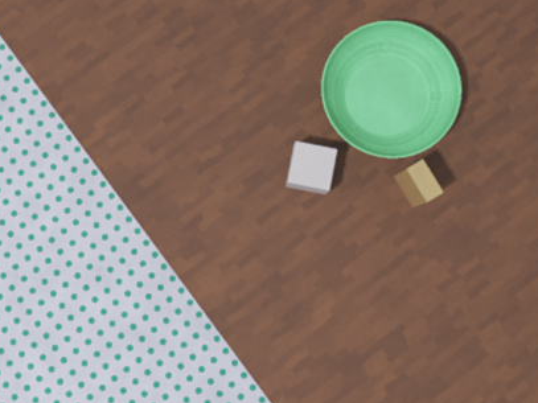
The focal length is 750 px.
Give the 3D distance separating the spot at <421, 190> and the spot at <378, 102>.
139 millimeters

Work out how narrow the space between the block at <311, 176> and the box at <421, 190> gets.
78 millimeters

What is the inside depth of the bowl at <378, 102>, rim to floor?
39 millimeters

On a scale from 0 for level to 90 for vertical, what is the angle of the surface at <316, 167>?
0 deg

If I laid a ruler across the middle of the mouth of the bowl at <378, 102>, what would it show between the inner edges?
161 millimeters

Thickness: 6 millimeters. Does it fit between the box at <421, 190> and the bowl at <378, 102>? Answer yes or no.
Yes

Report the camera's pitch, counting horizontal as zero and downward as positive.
85 deg

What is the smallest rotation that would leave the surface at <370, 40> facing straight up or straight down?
49 deg

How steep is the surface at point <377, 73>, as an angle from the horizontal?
0 deg

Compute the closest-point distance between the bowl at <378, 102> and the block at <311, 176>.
15 millimeters

